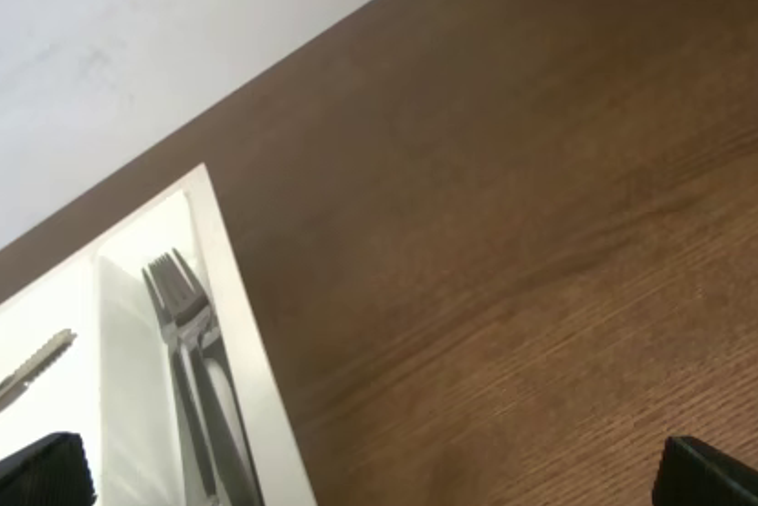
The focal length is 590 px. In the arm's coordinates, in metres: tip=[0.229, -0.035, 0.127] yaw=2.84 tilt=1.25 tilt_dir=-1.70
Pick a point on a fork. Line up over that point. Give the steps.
Fork: at (178, 285)
Going straight down, the gripper lands: below the picture
Error right in the picture ≈ -0.191 m
Error up in the picture ≈ 0.198 m
Picture right, in the arm's axes = (cos(yaw), sin(yaw)) = (cos(2.84), sin(2.84)) = (-0.955, 0.297)
Picture up, in the arm's axes = (-sin(yaw), cos(yaw)) = (-0.297, -0.955)
Move = error right × picture right + error up × picture up = -0.191 × (-0.955, 0.297) + 0.198 × (-0.297, -0.955) = (0.124, -0.246) m
Target = tip + move = (0.229, -0.035) + (0.124, -0.246) = (0.353, -0.281) m
Length of the move = √(0.124² + (-0.246)²) = 0.275 m
Lined up to begin with (within 0.02 m)? 0.275 ≥ 0.02, so no
